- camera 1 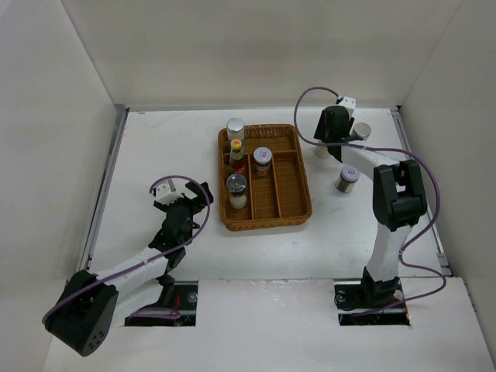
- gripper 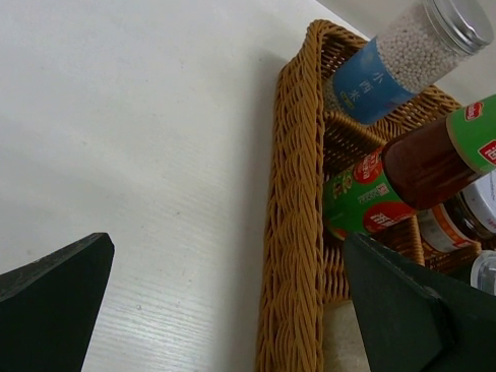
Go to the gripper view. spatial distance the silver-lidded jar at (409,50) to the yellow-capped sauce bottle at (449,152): 10.3cm
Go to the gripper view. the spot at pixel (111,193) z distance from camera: 25.1cm
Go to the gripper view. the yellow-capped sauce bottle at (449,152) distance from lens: 23.1cm
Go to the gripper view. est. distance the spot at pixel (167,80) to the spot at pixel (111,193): 11.5cm
